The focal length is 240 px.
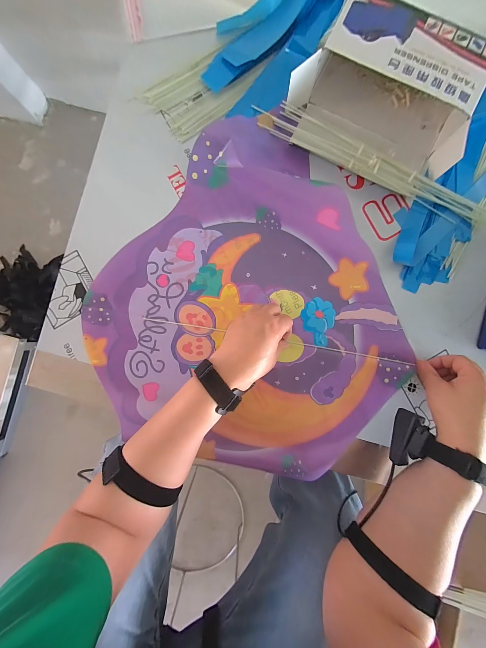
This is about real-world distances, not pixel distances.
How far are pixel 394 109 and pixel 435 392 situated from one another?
43.2cm

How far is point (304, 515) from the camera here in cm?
37.5

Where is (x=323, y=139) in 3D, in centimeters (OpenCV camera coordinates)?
(12.6, -28.9, 37.4)

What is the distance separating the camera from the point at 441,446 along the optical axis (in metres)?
0.289

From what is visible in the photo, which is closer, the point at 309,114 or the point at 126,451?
the point at 126,451

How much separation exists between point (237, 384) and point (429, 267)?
0.343 m

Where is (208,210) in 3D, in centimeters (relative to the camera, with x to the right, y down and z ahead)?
(-5.5, -18.2, 38.0)

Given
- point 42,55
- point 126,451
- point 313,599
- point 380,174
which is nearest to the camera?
point 126,451

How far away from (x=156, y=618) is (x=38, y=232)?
3.523ft

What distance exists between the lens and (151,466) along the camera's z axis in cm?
25.4

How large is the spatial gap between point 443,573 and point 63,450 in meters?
1.022

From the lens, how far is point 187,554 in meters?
0.767

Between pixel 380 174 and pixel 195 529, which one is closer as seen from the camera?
pixel 380 174

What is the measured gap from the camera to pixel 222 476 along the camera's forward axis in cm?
81.1

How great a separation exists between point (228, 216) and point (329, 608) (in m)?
0.525

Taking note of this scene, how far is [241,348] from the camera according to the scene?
28.4 centimetres

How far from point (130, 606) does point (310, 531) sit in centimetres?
25.5

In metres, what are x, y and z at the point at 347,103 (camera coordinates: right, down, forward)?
(0.166, -0.350, 0.379)

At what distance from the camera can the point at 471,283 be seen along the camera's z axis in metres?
0.366

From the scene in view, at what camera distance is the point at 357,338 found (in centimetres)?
36.9

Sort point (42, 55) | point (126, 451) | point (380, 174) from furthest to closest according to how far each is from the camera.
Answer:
point (42, 55) > point (380, 174) > point (126, 451)

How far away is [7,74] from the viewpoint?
708 millimetres
